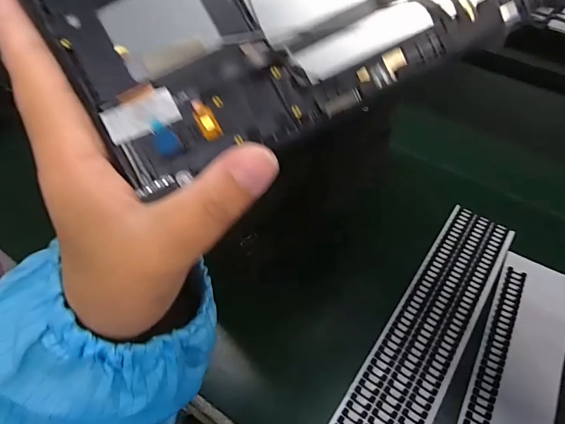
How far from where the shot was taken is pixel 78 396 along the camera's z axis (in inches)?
6.22

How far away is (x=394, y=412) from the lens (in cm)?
30.7

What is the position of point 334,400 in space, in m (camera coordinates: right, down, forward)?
(0.045, 0.159, 0.319)

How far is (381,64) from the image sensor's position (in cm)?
12.9

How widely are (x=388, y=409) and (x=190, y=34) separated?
0.309m

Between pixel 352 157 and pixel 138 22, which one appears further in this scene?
pixel 352 157

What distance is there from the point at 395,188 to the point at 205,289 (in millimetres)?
302

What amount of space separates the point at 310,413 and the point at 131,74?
0.946 ft

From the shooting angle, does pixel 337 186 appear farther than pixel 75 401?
Yes

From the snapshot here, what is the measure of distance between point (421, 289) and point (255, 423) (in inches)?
7.77

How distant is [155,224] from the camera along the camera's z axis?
0.128m

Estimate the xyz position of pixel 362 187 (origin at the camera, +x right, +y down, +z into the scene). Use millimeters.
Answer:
(91, -27, 419)

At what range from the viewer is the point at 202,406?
329 millimetres

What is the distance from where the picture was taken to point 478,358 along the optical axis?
32.7cm

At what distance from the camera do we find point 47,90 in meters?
0.133

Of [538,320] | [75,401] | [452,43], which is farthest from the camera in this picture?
[538,320]

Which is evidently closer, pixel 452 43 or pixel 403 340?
pixel 452 43

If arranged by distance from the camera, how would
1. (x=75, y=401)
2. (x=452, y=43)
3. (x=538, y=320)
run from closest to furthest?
(x=452, y=43), (x=75, y=401), (x=538, y=320)

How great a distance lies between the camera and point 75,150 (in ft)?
0.427

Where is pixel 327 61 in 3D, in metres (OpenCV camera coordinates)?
(0.016, -0.051, 0.129)

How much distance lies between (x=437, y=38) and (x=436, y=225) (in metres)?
0.329

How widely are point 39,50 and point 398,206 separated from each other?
358 mm

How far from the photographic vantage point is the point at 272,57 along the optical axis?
131mm
